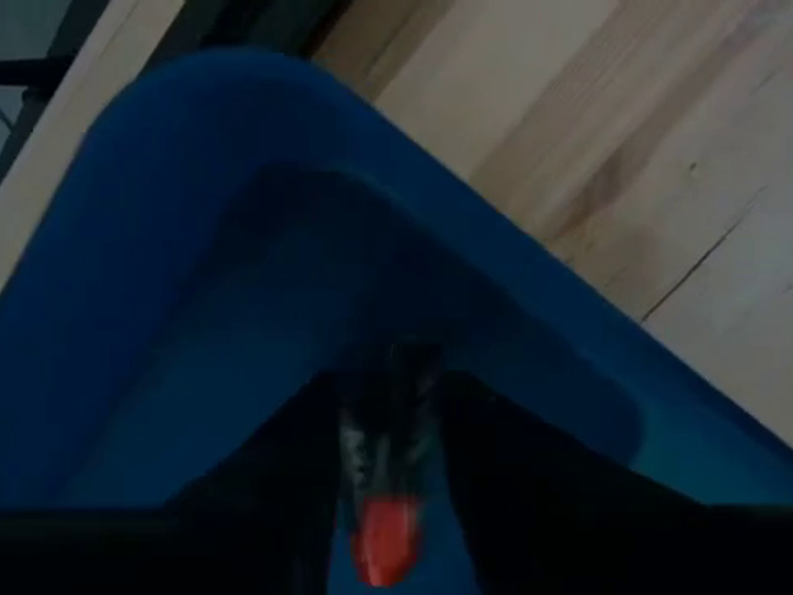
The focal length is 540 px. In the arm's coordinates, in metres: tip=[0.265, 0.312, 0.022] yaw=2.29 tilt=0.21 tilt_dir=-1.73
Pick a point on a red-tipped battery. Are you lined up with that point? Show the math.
Red-tipped battery: at (380, 480)
Going straight down, the gripper lands at: (390, 390)
Offset right in the image ≈ -0.001 m
Offset up in the image ≈ -0.015 m
Image right, in the arm's axes = (cos(yaw), sin(yaw)) = (cos(2.29), sin(2.29)) = (-0.659, 0.752)
Image up, in the arm's axes = (-sin(yaw), cos(yaw)) = (-0.752, -0.659)
Move = offset right * image right + offset up * image up = -0.001 * (-0.659, 0.752) + (-0.015) * (-0.752, -0.659) = (0.012, 0.009) m
Target = tip + move = (0.265, 0.312) + (0.012, 0.009) = (0.277, 0.321) m
Length of the move = sqrt(0.012^2 + 0.009^2) = 0.015 m
Lined up (within 0.02 m)? 0.015 < 0.02, so yes
